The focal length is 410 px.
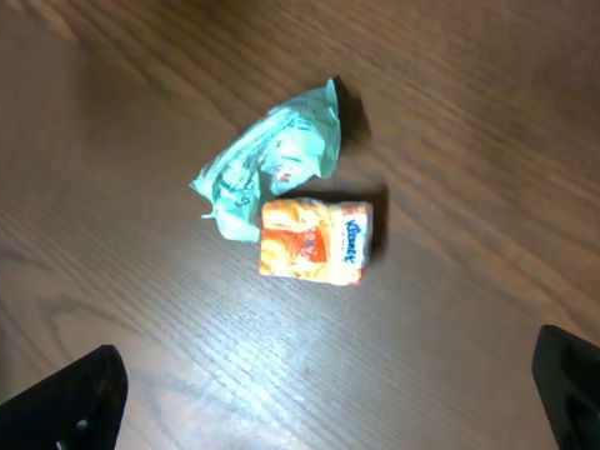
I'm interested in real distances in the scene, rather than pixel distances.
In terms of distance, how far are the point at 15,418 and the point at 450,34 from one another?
28.8 centimetres

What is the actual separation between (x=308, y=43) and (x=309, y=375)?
0.243 metres

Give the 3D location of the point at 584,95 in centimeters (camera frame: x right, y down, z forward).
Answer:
(17.8, -8.1, 24.3)

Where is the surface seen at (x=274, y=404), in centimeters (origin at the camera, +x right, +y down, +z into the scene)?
(-1.9, 13.8, 31.4)

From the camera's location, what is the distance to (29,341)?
373 mm

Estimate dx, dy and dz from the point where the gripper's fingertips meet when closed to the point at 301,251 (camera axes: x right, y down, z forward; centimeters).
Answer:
(-0.2, -1.7, 17.1)

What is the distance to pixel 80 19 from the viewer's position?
0.334 meters

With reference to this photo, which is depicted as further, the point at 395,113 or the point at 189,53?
the point at 189,53

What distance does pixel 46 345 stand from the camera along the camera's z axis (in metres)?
0.368

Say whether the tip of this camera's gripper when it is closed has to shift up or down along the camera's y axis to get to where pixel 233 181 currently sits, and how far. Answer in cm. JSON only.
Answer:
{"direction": "up", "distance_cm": 6.3}

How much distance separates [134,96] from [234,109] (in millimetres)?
87

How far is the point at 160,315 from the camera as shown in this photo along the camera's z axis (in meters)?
0.335

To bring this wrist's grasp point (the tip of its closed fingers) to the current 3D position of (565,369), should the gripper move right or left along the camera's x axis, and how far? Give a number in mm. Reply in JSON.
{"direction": "right", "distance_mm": 51}

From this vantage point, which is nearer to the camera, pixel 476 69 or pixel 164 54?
pixel 476 69

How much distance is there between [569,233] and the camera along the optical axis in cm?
25.0

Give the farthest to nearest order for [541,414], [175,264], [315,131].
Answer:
[175,264]
[541,414]
[315,131]

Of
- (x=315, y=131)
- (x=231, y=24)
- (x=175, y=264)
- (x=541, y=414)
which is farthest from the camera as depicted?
(x=175, y=264)

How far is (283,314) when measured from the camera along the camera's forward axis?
0.306m

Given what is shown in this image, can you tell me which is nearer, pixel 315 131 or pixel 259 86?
pixel 315 131

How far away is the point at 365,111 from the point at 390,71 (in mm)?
31

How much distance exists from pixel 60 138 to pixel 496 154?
34.3cm

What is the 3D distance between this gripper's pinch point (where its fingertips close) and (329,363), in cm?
21.6

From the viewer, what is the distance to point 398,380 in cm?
28.7

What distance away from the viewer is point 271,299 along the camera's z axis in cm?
30.8

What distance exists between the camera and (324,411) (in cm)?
30.3

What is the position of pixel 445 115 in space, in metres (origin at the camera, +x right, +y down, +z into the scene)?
(0.097, -0.073, 0.265)

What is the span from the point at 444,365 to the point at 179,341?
0.672 ft
